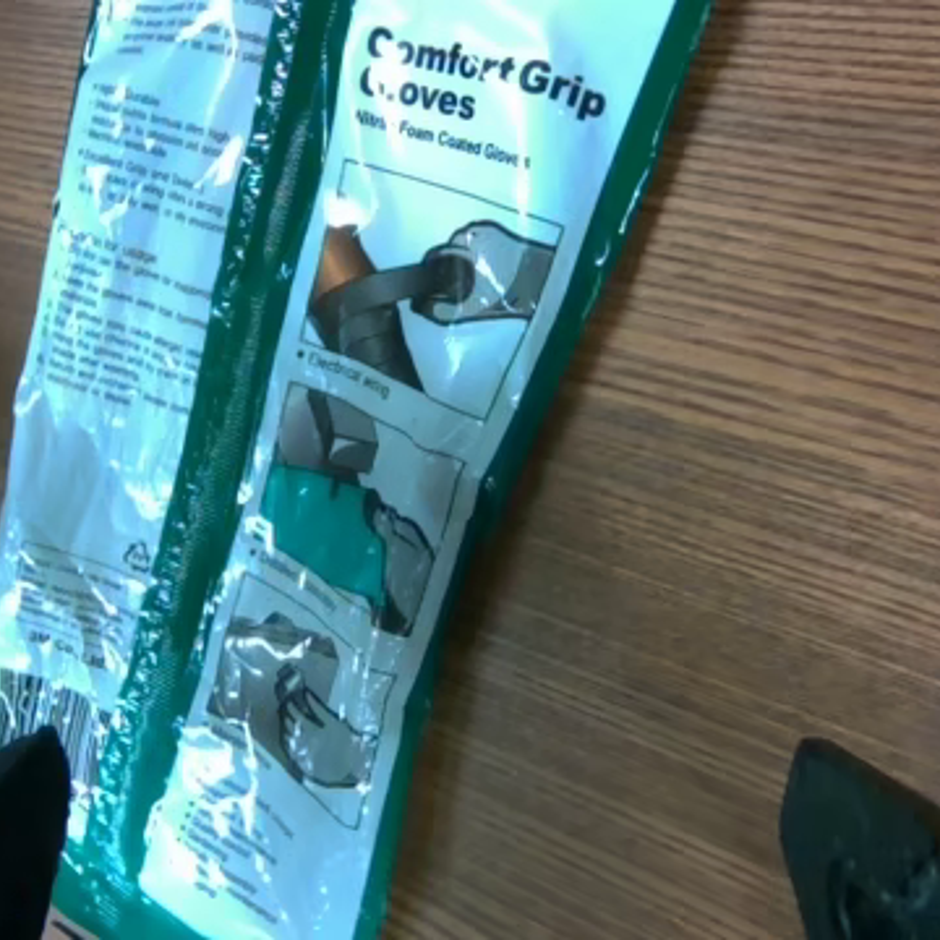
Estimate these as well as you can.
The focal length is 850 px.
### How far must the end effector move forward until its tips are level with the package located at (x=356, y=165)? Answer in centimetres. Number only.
10.5

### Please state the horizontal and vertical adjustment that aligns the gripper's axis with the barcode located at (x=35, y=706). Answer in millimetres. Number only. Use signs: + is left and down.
[104, 79]

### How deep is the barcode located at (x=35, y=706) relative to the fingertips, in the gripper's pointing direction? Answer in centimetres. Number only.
10.5

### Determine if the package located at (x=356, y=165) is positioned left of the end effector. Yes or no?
yes

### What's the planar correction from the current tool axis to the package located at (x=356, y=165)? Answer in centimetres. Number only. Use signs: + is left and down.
[1.4, -5.6]

